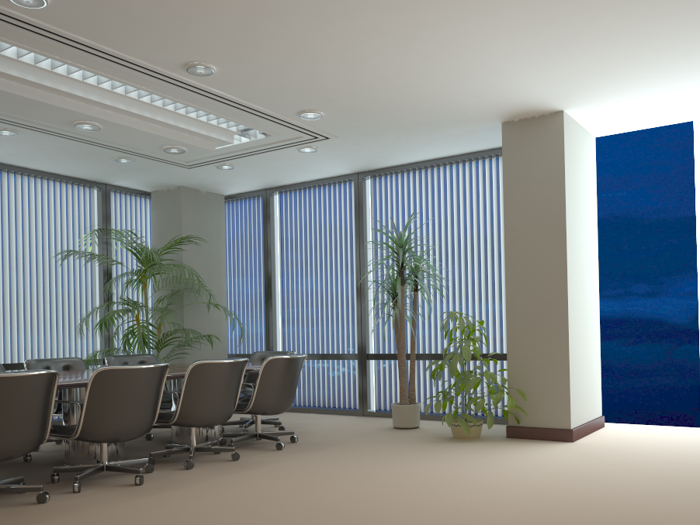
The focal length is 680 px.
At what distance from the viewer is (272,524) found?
3642 millimetres

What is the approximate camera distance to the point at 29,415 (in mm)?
4177

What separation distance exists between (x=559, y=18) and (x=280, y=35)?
1830 mm

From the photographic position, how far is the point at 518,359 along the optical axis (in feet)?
21.1

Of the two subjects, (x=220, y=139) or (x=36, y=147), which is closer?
(x=220, y=139)

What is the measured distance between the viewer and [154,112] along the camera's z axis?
6153 millimetres

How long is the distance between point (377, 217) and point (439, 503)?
16.5 feet

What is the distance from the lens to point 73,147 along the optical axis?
7375mm

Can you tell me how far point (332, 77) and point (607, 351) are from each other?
28412mm

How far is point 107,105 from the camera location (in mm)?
5792

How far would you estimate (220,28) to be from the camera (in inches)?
183

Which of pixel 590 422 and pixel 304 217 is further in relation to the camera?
pixel 304 217

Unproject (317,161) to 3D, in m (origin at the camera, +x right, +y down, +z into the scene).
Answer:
(-0.37, -1.16, 8.11)

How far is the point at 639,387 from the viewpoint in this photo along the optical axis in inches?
1188

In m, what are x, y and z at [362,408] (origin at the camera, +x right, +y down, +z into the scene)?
(0.15, 1.81, 8.38)

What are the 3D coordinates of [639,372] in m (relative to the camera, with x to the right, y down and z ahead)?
(13.10, 4.96, 30.26)

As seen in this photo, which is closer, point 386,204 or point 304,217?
point 386,204

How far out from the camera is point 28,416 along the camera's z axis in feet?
13.7

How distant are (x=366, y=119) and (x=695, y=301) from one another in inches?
1100

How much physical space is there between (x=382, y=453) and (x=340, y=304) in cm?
326

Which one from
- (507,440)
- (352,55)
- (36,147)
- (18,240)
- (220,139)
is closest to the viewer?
(352,55)

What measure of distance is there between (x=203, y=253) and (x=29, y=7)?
5374 mm

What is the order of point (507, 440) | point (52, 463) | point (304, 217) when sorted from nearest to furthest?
point (52, 463), point (507, 440), point (304, 217)
